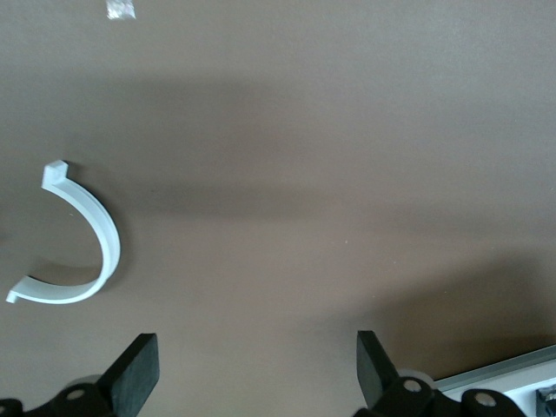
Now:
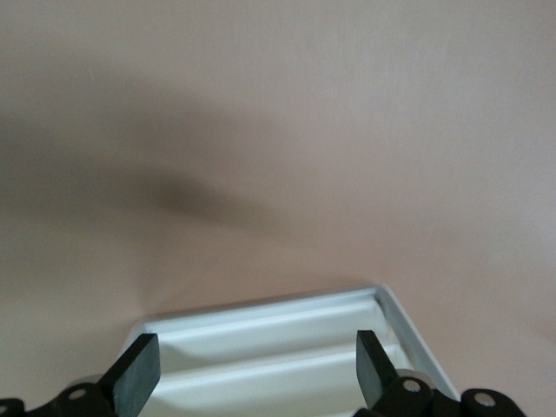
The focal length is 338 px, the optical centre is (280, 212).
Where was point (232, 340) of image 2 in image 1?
hidden
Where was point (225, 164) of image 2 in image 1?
[453, 276]
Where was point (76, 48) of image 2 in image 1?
[336, 229]
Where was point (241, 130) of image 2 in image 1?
[465, 250]
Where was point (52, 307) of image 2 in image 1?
[320, 397]
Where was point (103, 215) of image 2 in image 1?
[358, 330]
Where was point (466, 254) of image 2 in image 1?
out of view
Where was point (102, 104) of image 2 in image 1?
[355, 259]
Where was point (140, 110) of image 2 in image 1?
[384, 256]
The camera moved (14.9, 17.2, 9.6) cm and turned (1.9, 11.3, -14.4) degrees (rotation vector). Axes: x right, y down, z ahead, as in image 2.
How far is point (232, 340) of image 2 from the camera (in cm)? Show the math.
In image 1: hidden, so can't triangulate
Depth by eye ≈ 36.7 cm
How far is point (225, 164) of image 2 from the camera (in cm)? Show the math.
In image 1: (453, 276)
Lens distortion: small
Corrected for the turn = (453, 276) rotated by (-1.9, -11.3, 14.4) degrees = (357, 313)
Disparity in y = 313 − 164 = 149 px
Pixels from centre = 313 − 212 = 101 px
Depth = (focal length × move down − pixels from centre × move ahead) ÷ disparity = (338 × 17.2 − 101 × 9.6) ÷ 149 = (5813.6 − 969.6) ÷ 149 = 4844 ÷ 149 = 32.5 cm
